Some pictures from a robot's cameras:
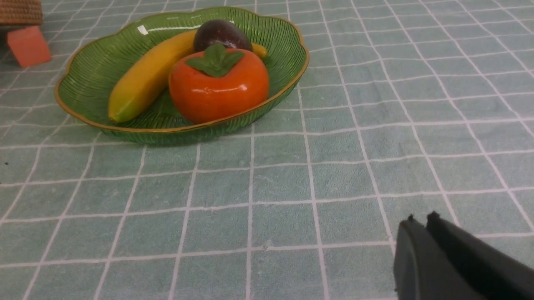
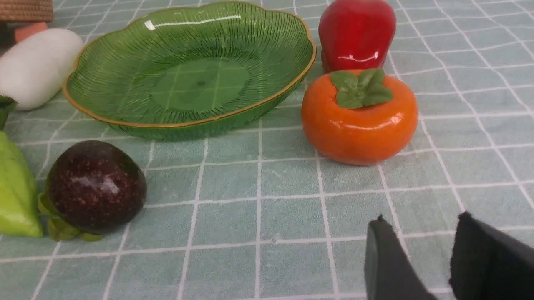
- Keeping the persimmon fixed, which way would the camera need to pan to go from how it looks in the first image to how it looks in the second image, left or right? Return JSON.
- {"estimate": "left"}
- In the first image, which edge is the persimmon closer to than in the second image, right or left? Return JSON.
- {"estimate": "left"}
